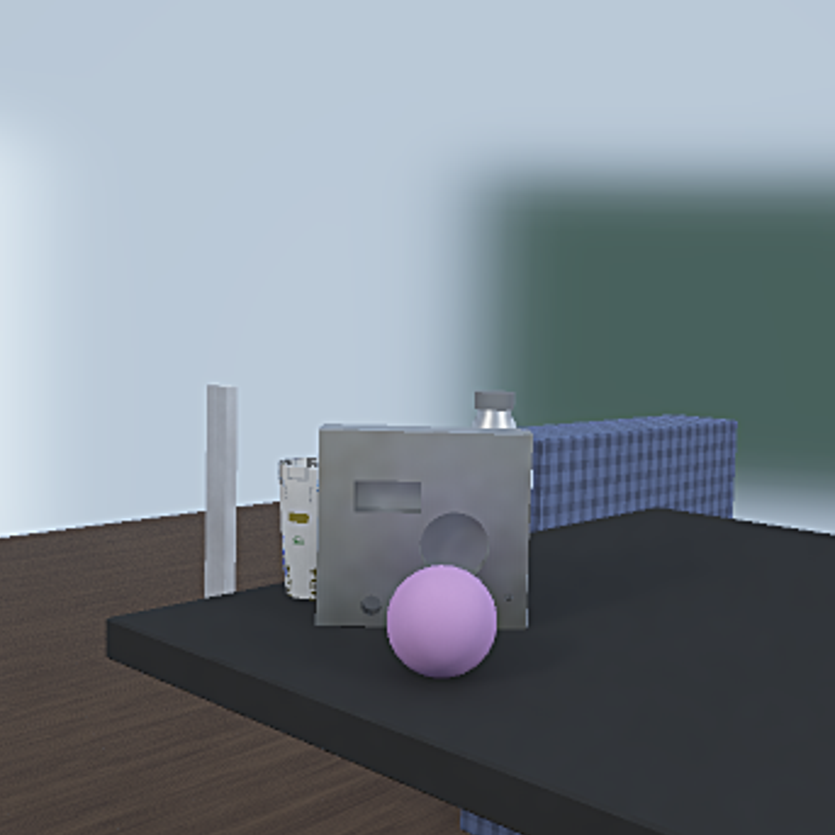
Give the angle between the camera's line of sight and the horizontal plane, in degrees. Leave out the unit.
5
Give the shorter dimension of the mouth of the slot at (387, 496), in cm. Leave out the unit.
2.2
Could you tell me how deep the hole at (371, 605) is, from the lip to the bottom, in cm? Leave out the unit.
1.5
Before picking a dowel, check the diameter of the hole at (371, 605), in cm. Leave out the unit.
1.4
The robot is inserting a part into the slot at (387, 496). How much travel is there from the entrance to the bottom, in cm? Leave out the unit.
1.8
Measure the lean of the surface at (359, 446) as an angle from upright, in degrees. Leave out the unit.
0
